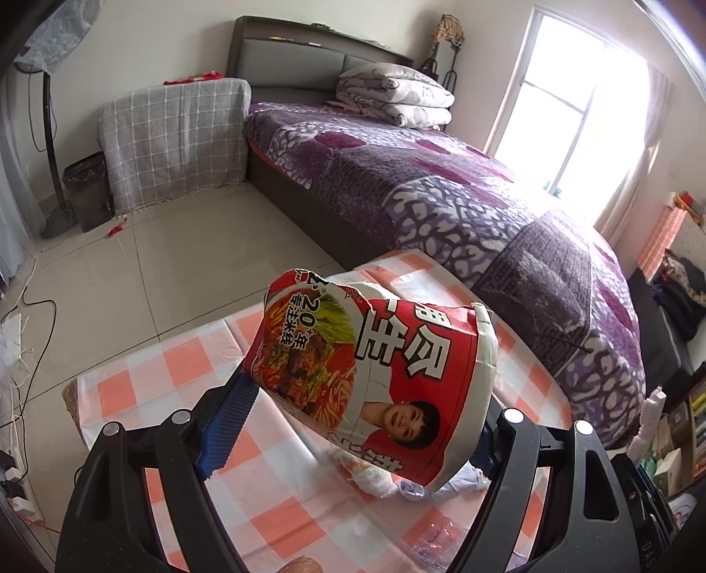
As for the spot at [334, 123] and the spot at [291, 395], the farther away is the spot at [334, 123].
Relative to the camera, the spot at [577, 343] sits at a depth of fifteen inches.
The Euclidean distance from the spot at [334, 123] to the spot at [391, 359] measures forty-seven inches.
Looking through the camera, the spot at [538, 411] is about thirteen inches away.
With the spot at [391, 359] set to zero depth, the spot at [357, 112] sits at fifty-two inches.
